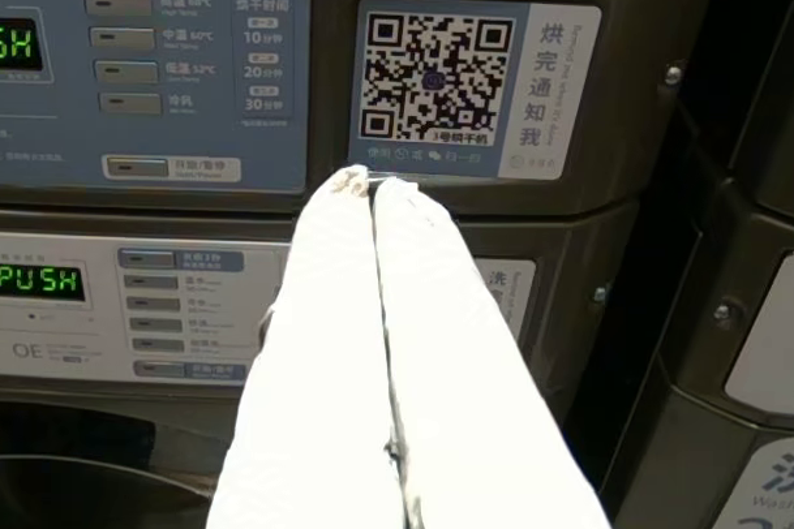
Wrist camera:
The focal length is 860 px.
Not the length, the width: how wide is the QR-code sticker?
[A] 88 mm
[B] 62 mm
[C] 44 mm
B

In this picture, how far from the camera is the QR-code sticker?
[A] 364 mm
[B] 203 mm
A

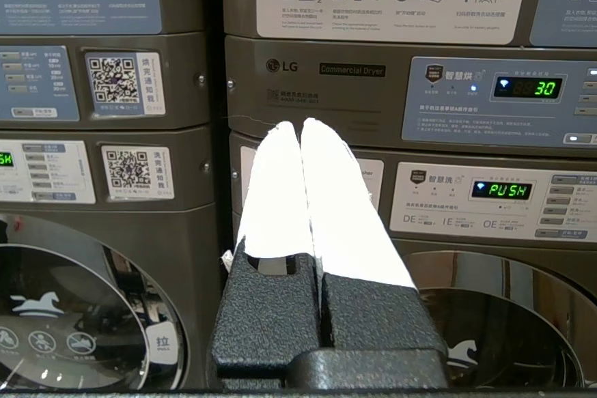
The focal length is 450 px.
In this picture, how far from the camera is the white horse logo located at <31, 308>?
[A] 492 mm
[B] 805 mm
B

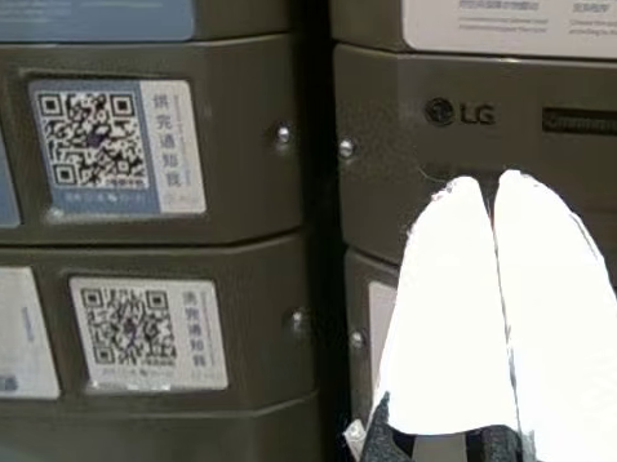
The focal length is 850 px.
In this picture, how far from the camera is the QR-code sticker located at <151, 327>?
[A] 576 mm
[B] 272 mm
A

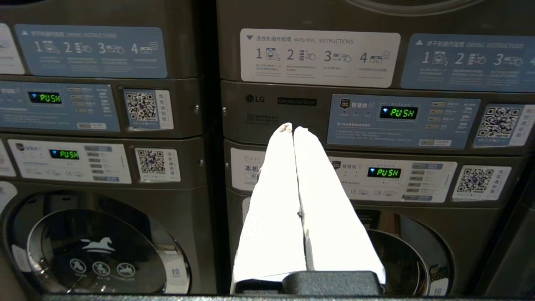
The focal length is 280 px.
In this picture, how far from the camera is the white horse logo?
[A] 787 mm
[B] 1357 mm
A

